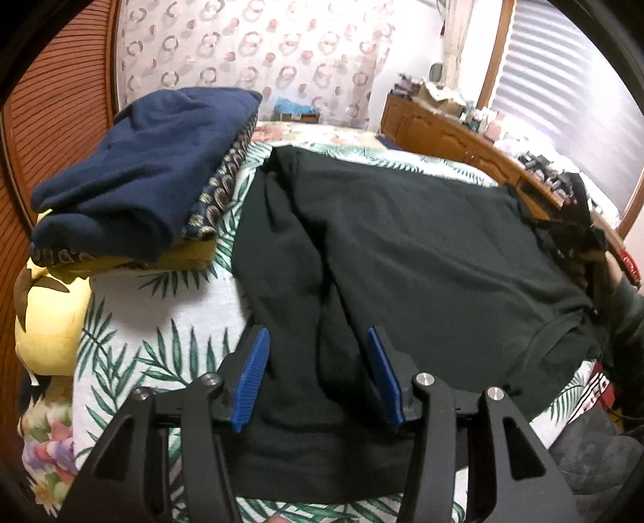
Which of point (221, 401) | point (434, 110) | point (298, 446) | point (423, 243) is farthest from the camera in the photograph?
point (434, 110)

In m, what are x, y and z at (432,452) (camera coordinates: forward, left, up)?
(0.044, -0.028, -0.046)

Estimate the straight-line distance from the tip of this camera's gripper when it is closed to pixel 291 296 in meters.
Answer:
0.033

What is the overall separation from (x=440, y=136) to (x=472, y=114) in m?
0.429

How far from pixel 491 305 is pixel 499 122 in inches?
70.59

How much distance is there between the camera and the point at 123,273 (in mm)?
148

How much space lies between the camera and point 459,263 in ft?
0.642

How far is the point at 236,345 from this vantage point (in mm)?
137

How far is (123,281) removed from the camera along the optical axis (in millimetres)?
144

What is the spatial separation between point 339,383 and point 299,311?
0.050 metres

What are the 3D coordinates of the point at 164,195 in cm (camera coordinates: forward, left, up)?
(10.6, 8.1, 3.7)

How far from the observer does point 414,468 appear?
0.043 m

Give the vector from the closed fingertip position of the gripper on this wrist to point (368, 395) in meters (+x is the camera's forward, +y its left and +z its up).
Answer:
(-0.020, -0.024, -0.029)

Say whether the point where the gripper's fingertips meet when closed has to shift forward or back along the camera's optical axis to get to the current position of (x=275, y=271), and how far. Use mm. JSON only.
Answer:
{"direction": "forward", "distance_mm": 36}

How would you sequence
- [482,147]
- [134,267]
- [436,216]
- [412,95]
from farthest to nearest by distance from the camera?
[412,95]
[482,147]
[436,216]
[134,267]

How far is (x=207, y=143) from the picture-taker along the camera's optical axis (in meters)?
0.141

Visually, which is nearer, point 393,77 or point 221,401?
point 221,401

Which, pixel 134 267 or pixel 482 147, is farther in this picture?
pixel 482 147

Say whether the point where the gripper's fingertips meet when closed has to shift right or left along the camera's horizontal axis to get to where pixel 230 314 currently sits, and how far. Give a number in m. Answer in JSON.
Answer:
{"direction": "left", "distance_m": 0.058}

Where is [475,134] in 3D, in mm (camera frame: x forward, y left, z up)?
(1260, -1049, 903)

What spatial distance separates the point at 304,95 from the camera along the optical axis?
1694mm

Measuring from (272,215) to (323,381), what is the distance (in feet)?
0.465

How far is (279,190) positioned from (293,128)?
1.215 m

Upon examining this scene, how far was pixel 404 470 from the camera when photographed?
8.9 cm

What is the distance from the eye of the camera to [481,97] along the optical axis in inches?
52.31

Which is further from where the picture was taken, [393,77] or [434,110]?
[393,77]

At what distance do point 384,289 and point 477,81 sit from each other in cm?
227.3
